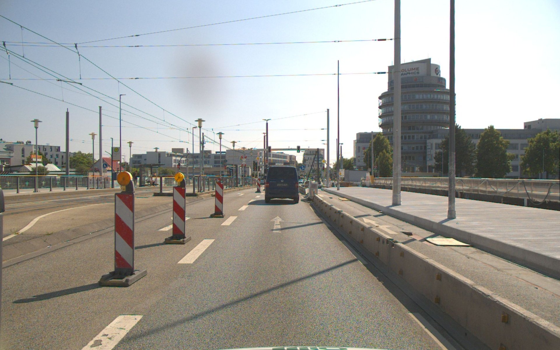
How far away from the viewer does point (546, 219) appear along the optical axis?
45.7ft

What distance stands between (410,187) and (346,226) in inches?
1124

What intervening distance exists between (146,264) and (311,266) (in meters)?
2.77

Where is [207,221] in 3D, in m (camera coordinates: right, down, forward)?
(-2.47, 1.51, 15.19)

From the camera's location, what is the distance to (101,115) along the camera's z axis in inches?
2319

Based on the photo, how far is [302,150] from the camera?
7615 centimetres

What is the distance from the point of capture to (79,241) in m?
10.1

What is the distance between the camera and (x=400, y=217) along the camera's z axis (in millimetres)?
18348

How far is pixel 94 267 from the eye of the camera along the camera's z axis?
7.51 metres

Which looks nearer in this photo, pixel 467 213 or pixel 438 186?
pixel 467 213

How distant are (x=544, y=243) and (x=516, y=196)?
43.0ft

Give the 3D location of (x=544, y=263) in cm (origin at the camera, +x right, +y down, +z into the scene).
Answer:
(463, 156, 839)

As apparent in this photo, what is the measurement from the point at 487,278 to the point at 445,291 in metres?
2.42

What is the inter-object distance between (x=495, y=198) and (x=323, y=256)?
57.7ft

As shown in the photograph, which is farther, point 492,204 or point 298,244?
point 492,204

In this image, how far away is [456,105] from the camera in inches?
592

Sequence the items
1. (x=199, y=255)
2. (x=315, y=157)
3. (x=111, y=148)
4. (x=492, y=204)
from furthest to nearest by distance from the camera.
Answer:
(x=315, y=157) → (x=111, y=148) → (x=492, y=204) → (x=199, y=255)

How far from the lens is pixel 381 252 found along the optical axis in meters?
8.12

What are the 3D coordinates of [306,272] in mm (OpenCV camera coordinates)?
(342, 1505, 7409)

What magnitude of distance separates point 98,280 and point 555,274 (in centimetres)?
733

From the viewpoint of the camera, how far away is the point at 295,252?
922 cm

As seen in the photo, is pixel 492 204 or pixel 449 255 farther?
pixel 492 204

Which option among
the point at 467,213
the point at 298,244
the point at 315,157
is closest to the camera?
the point at 298,244
